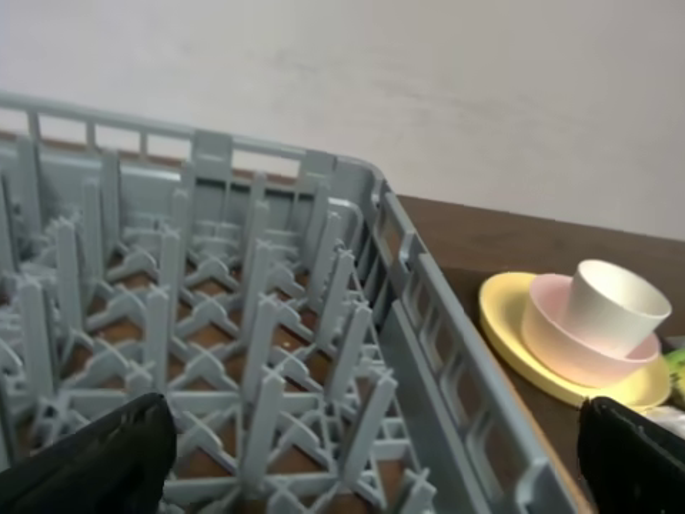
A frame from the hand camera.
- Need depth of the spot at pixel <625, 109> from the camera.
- 66.0 cm, roughly.
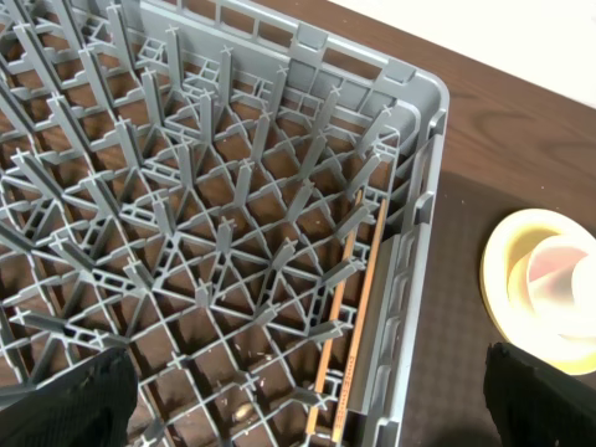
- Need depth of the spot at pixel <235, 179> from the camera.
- 42.1 cm, roughly.
